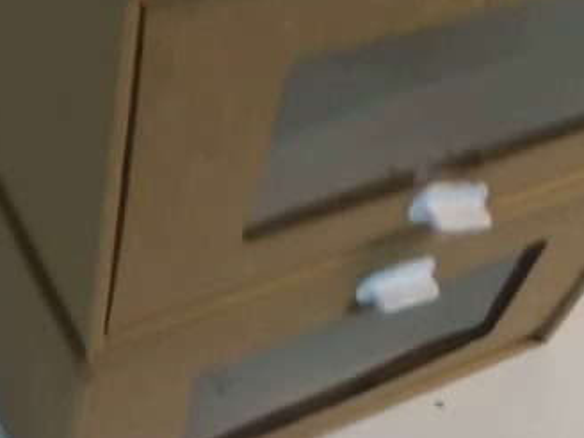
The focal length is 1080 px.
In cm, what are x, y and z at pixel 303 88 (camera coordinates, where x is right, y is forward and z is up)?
(0.3, 29.7, 3.5)

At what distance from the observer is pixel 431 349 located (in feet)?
1.666

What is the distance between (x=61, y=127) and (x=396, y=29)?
93 mm

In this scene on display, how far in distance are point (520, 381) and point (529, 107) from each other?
8.62 inches

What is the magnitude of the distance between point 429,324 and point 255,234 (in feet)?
0.558

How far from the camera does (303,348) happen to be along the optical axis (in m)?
0.425

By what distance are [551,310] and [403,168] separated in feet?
0.710

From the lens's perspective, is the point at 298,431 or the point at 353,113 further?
the point at 298,431

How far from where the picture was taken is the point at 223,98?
0.273 m

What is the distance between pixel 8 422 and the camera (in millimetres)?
454

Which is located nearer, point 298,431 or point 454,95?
point 454,95

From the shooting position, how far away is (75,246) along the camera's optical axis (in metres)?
0.312

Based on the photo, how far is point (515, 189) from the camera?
409mm

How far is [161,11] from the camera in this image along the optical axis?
0.785ft

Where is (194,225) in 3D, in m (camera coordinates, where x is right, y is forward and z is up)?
(-0.028, 0.309, -0.002)

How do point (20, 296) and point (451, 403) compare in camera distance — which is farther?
point (451, 403)

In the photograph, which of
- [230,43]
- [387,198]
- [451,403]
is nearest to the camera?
[230,43]

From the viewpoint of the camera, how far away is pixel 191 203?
0.981ft

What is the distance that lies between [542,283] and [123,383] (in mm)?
228

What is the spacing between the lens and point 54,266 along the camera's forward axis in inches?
13.17

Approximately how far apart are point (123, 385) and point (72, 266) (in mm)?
58

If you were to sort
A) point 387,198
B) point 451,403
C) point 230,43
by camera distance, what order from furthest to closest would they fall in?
point 451,403
point 387,198
point 230,43

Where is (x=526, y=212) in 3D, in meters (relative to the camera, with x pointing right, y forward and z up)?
(0.090, 0.424, 0.002)
